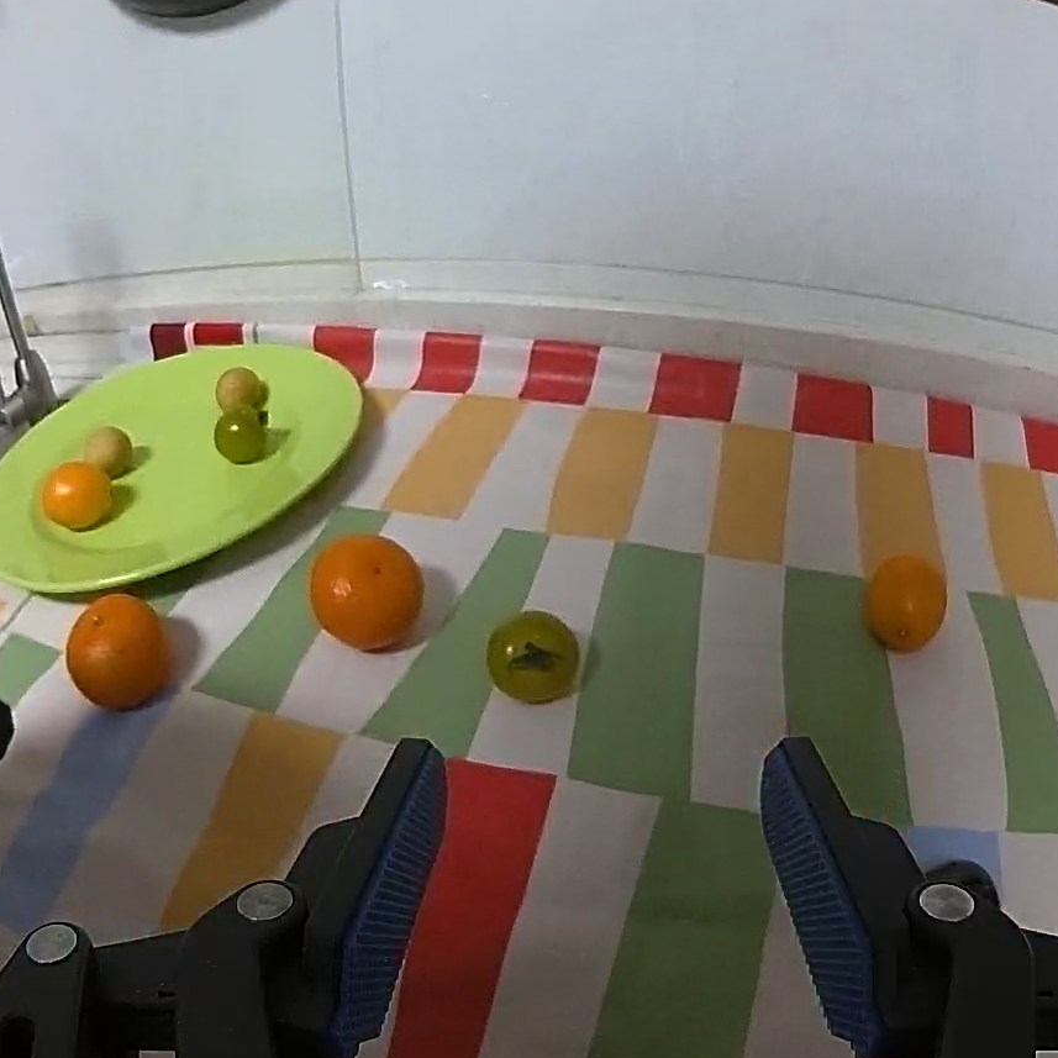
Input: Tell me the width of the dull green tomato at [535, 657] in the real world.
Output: ~3.0 centimetres.
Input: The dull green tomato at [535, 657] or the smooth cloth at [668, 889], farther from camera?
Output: The dull green tomato.
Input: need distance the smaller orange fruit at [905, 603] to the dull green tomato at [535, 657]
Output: ~12.9 centimetres.
